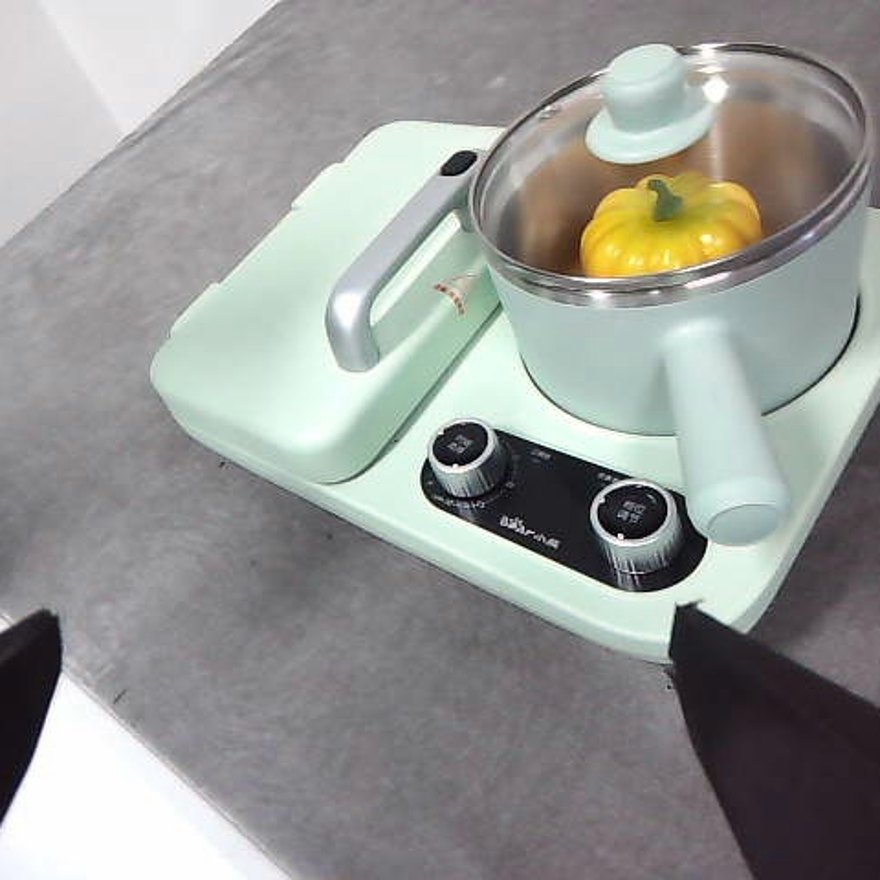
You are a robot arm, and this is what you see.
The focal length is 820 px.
How far are the pincers' tips from the lid at pixel (739, 142)?
[A] 16.0 cm [B] 34.1 cm
B
Shift the hand to face the glossy yellow pumpkin: how much over and up or down?
[A] 13.5 cm to the left; 2.7 cm down [B] 13.5 cm to the right; 2.7 cm up [C] 13.5 cm to the right; 2.7 cm down [D] 13.5 cm to the left; 2.7 cm up
B
Along the approach axis only, how far from the fingertips to the glossy yellow pumpkin?
[A] 133.3 cm [B] 60.8 cm [C] 27.7 cm
C
